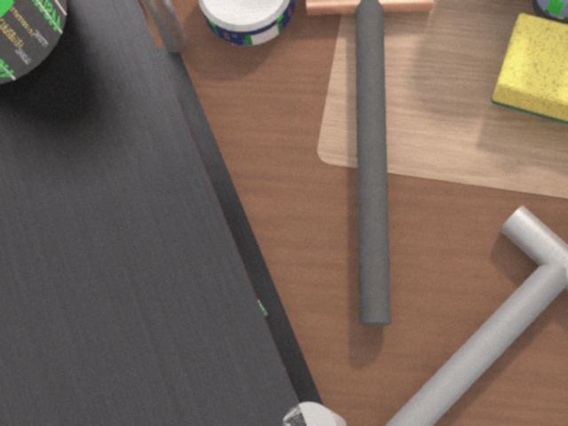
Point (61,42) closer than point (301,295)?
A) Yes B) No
A
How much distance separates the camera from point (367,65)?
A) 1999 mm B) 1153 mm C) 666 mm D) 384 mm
C
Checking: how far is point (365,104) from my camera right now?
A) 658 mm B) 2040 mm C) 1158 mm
A
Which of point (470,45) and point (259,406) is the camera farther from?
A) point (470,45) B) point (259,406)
A
